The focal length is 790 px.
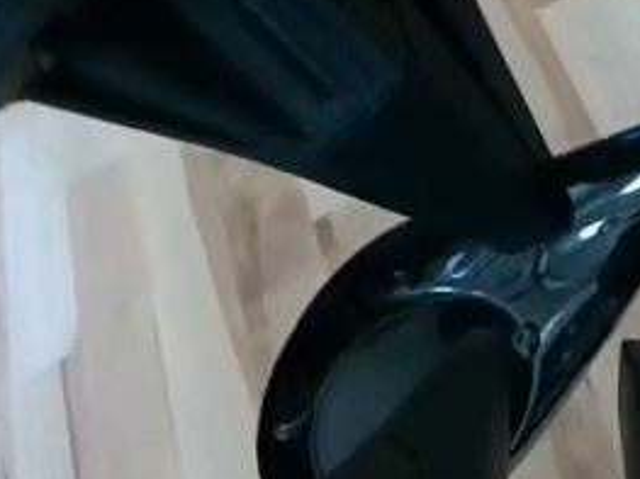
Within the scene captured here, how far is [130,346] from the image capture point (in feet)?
1.29

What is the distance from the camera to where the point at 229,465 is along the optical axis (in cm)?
34.1

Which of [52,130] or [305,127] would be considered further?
[52,130]

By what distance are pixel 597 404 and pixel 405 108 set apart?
0.20m

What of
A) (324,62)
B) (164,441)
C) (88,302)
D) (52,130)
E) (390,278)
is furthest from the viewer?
(52,130)

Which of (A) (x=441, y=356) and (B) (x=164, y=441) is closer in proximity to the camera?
(A) (x=441, y=356)

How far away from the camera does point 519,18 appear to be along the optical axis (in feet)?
1.13

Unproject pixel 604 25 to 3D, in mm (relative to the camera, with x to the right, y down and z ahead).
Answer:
(121, -92, 321)

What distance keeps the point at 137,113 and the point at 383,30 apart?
37mm

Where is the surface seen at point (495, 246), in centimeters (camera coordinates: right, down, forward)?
(2.6, 0.1, 11.5)

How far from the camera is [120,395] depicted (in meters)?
0.39

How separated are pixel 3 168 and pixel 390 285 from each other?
416 millimetres

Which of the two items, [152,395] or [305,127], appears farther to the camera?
[152,395]

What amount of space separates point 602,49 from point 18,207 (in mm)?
325

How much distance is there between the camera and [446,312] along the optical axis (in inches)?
4.52

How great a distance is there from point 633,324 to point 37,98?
0.22m

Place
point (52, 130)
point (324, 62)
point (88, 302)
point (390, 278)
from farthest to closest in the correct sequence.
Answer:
1. point (52, 130)
2. point (88, 302)
3. point (390, 278)
4. point (324, 62)

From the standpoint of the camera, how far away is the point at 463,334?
0.365 feet

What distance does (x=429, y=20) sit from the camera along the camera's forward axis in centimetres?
11.1

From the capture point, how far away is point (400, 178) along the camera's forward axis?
113mm

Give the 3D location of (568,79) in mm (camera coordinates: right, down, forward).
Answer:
(104, -68, 321)

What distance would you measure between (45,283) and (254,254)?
12.6 centimetres

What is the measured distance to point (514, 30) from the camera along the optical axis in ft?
1.13
